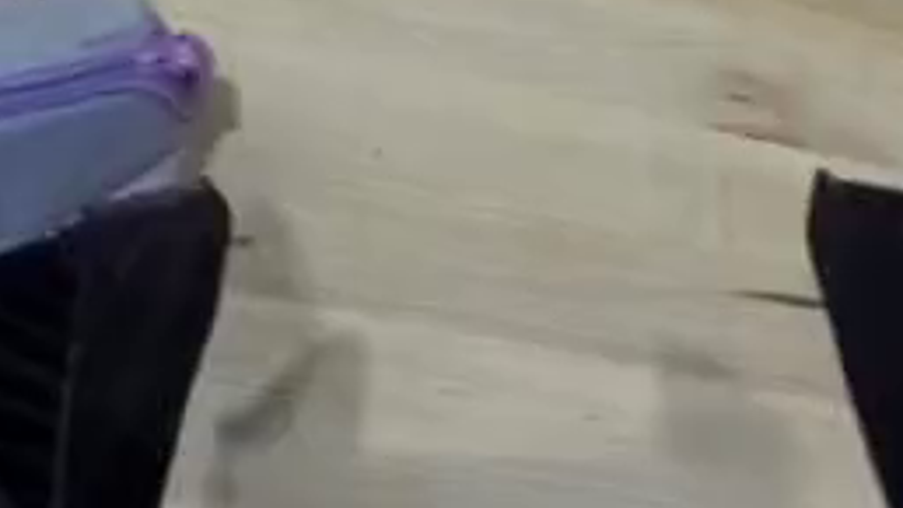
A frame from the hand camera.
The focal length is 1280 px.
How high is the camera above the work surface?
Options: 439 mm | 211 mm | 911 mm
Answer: 439 mm
